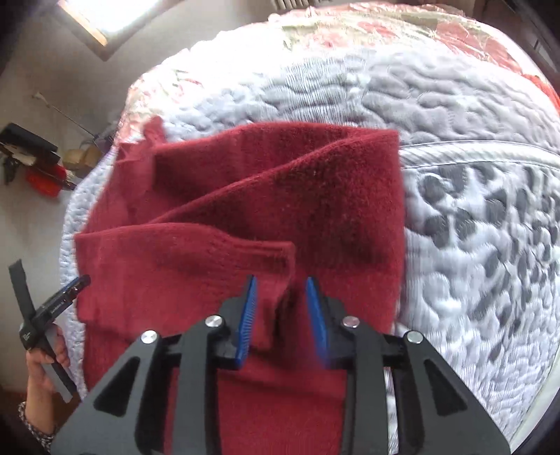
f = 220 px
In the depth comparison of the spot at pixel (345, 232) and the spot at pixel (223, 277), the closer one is the spot at pixel (345, 232).
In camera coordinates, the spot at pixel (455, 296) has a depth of 0.099 m.
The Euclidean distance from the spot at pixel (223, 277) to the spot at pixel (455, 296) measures 0.158 m.
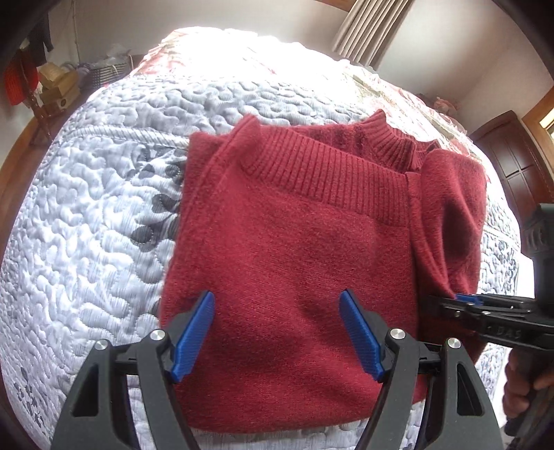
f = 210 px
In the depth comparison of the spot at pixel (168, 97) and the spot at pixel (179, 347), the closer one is the spot at pixel (179, 347).
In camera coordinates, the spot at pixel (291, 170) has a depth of 0.188 m.
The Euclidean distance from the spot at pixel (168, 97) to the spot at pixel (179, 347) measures 0.258 m.
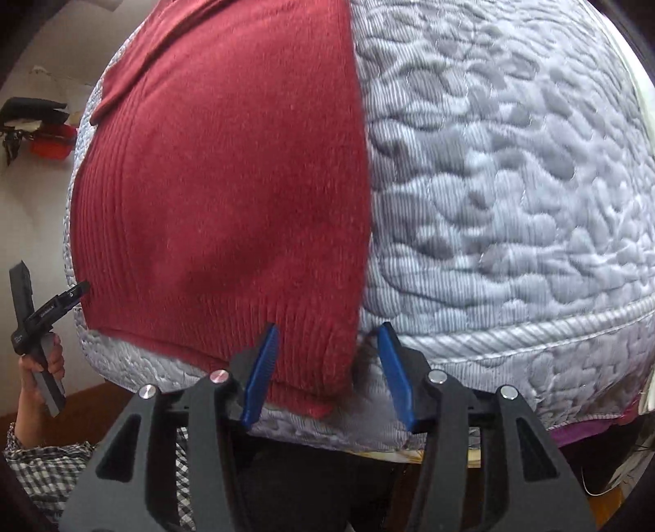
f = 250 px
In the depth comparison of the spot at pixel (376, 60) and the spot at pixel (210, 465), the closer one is the spot at pixel (210, 465).
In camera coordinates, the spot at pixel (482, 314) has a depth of 0.112 m.
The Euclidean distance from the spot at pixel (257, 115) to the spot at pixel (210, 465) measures 0.169 m.
